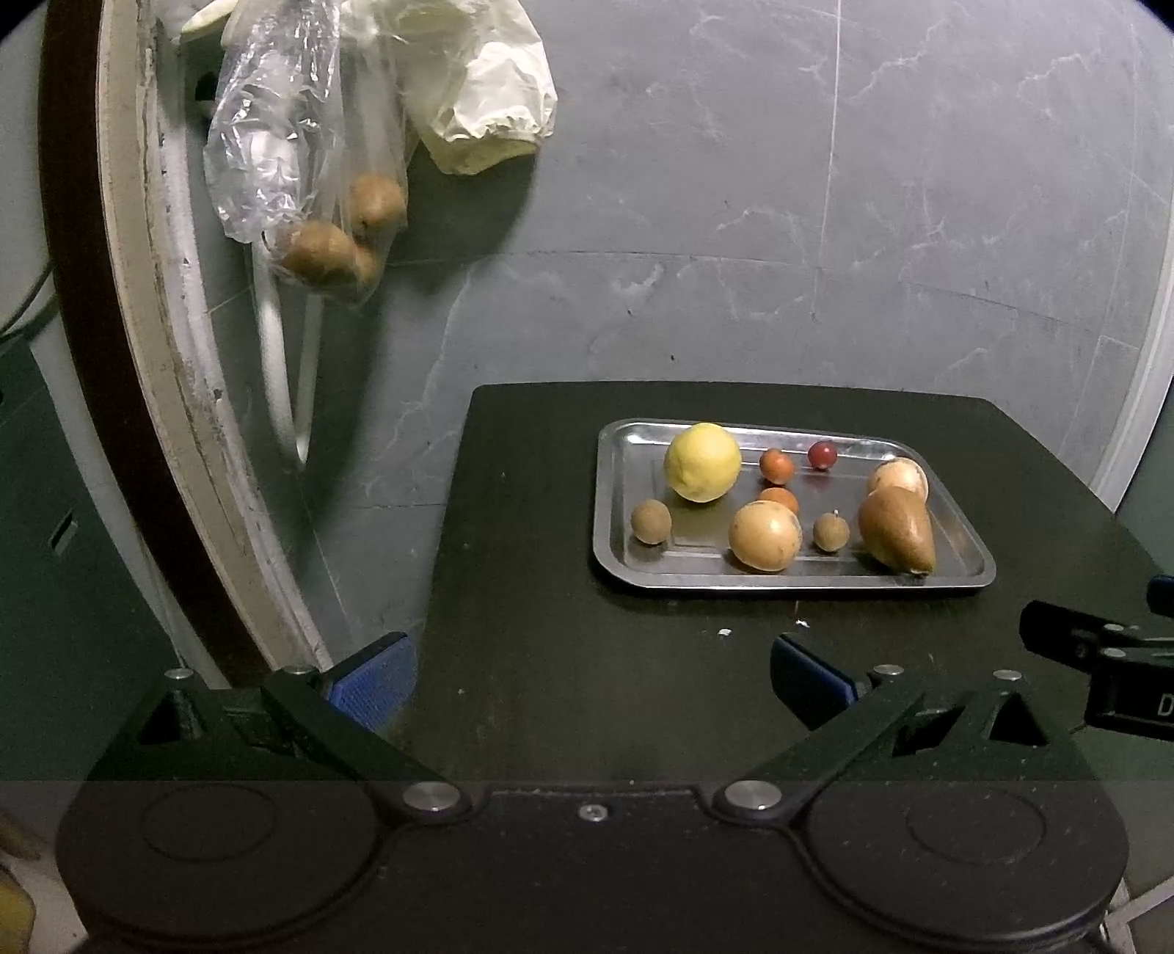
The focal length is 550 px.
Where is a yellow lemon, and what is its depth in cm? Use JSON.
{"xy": [702, 461], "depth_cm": 36.6}
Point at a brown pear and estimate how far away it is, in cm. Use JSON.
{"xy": [899, 529], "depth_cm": 31.7}
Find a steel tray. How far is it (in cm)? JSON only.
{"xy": [613, 478], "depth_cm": 39.5}
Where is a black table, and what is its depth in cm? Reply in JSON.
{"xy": [529, 660], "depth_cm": 28.3}
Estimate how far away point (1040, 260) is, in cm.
48.9
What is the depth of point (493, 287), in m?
0.50
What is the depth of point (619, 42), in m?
0.36
